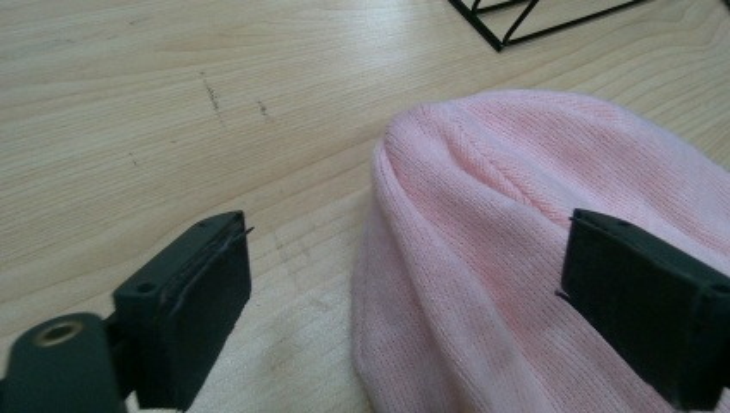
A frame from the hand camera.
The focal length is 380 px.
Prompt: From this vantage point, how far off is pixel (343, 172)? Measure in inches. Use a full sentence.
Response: Seen from the camera, pixel (343, 172) lies at a depth of 6.8 in.

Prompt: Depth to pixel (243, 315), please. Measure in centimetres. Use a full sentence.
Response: Pixel (243, 315) is at a depth of 14.0 cm.

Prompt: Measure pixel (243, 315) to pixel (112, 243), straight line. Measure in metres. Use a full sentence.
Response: From pixel (243, 315) to pixel (112, 243) it is 0.063 m.

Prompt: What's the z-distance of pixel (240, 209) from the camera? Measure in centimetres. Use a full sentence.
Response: The depth of pixel (240, 209) is 16.2 cm.

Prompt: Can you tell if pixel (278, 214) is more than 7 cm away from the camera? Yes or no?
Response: Yes.

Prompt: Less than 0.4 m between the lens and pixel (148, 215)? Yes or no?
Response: Yes.

